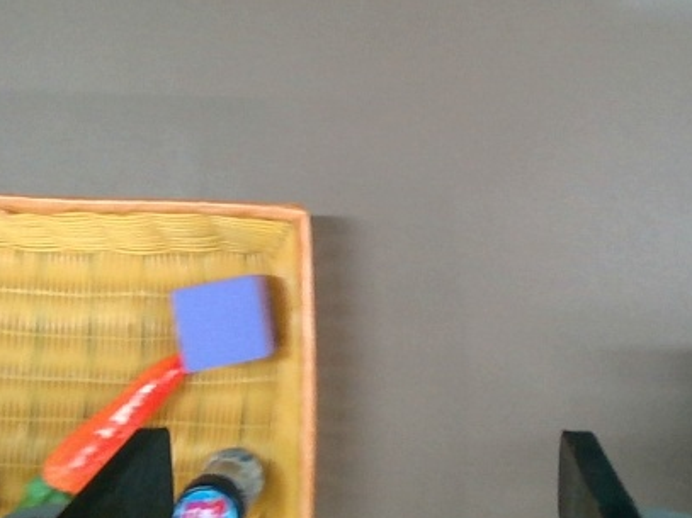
If the robot picked up the purple block located at column 221, row 316, it would carry it to the basket located at column 67, row 281 by moving it to the left in the frame.
The way the carrot must go, vertically in the frame, to land at the purple block located at column 221, row 316 is up.
Left/right direction to push the purple block located at column 221, row 316 to the carrot: left.
